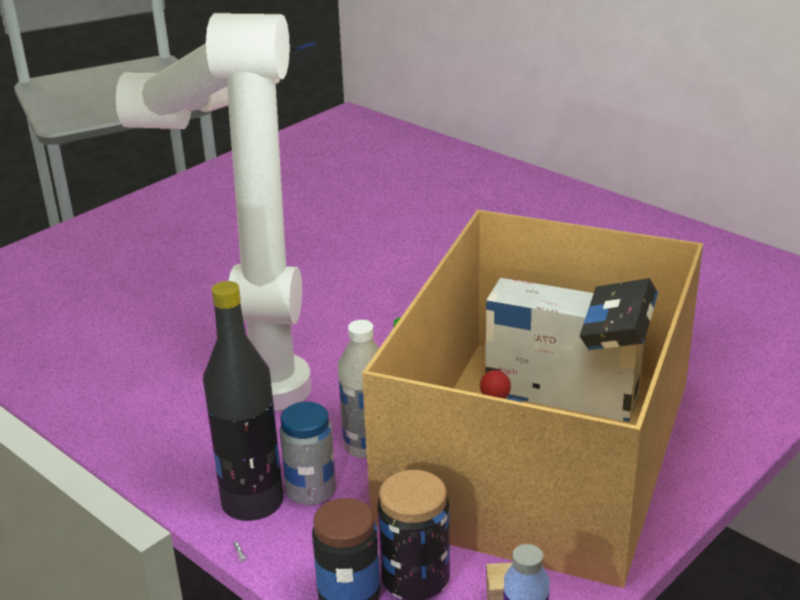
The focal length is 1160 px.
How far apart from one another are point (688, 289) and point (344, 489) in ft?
1.577

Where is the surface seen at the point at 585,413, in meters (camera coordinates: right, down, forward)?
(0.245, 0.150, 1.533)

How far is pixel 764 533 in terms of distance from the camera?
7.111 feet

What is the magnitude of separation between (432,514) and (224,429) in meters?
0.267

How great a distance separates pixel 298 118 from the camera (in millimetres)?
3981

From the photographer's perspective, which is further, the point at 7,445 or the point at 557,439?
the point at 557,439

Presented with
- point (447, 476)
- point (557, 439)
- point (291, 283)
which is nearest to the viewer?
point (557, 439)

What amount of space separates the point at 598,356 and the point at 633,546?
0.277m

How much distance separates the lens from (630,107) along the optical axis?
6.503ft

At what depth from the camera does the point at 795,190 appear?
1.829 m

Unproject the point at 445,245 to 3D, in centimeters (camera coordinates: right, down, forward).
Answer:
(7.6, -9.1, 193.5)

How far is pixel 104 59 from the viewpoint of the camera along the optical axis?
453.8 centimetres

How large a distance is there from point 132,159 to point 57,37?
1333mm

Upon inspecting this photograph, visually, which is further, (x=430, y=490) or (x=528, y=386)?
(x=528, y=386)

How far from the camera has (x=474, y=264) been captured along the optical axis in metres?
1.582

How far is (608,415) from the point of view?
4.988ft

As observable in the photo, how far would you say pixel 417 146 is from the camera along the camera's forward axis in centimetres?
227.5
